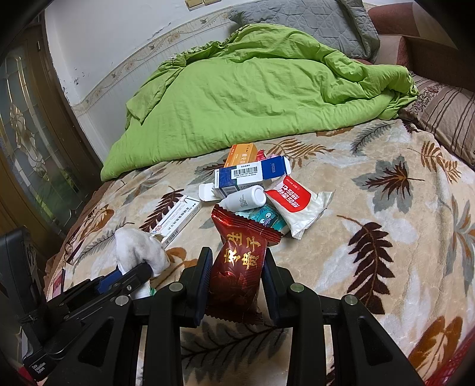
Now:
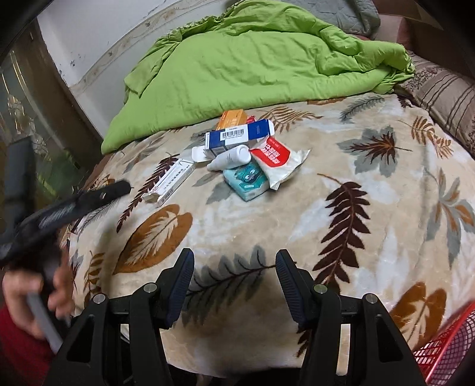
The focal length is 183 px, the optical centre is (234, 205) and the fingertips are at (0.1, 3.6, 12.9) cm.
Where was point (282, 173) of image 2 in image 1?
[303, 219]
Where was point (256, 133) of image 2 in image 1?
[271, 172]
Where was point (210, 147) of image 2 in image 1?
[220, 186]
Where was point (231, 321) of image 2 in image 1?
[252, 379]
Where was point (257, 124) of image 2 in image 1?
[271, 161]
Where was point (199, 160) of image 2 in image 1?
[207, 199]
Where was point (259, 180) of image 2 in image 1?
[276, 226]
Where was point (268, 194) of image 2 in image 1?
[286, 240]
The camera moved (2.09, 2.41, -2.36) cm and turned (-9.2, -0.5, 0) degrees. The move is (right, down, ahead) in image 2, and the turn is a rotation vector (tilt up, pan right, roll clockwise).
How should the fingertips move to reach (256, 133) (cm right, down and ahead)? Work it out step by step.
Match in image 1: (271, 172)
Lens distortion: small
Without the rotation = (271, 172) rotated by (9.2, 0.5, 0) degrees = (274, 140)
Disparity in x = 274 − 256 = 18 px
Pixels from centre = 274 − 234 = 40 px
Depth = (focal length × move right − pixels from centre × move ahead) ÷ disparity = (183 × 2.09 − 40 × (-2.36)) ÷ 18 = (382.47 − (-94.4)) ÷ 18 = 476.87 ÷ 18 = 26.5 cm
Right of the camera ≈ 3.4 cm
Down from the camera ≈ -11.0 cm
Offset = (right, down, depth) − fingertips = (3.4, -11.0, 26.5) − (0.1, 3.6, 12.9) = (3.3, -14.6, 13.6) cm
Would closing now pinch that exact spot? no
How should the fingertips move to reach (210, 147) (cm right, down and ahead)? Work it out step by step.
Match in image 1: (220, 186)
Lens distortion: too large to triangulate
Estimated depth ≈ 29.3 cm
Right of the camera ≈ -4.0 cm
Down from the camera ≈ -9.6 cm
Offset = (right, down, depth) − fingertips = (-4.0, -9.6, 29.3) − (0.1, 3.6, 12.9) = (-4.1, -13.2, 16.4) cm
Would closing now pinch that exact spot? no
